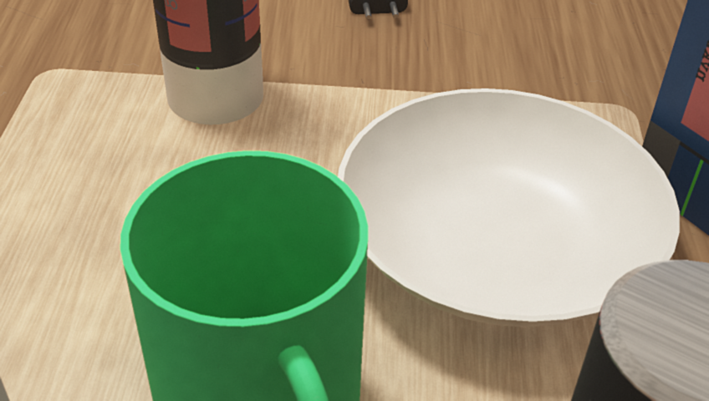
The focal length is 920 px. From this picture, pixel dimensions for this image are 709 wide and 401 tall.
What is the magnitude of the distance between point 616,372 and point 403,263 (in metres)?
0.185

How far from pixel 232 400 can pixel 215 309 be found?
0.094m

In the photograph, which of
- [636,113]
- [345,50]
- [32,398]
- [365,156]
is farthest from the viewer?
[345,50]

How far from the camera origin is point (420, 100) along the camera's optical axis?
0.507 metres

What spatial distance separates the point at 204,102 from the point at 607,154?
0.761ft

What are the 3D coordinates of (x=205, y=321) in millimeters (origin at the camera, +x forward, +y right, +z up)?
(303, -49, -40)

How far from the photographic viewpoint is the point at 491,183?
512mm

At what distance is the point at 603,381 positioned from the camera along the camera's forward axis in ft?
0.959

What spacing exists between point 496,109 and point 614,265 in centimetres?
11.6

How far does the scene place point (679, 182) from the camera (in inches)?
19.45

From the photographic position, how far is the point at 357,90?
58.0cm

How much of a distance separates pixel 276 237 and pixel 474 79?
245mm

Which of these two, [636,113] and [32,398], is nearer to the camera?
[32,398]

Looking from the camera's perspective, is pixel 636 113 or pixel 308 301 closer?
pixel 308 301

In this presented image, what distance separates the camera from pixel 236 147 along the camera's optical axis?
53.6cm

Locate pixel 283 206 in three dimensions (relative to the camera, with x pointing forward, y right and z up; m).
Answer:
(0.383, -0.030, -0.003)

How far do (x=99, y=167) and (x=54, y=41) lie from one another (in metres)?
0.140

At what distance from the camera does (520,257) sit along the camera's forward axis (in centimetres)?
47.1

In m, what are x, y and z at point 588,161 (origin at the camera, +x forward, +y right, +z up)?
(0.502, 0.128, 0.021)

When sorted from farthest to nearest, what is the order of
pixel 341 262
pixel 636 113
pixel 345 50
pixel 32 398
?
pixel 345 50, pixel 636 113, pixel 32 398, pixel 341 262

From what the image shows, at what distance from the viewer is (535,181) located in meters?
0.510

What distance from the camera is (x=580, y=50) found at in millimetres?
621

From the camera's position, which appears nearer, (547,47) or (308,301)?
(308,301)
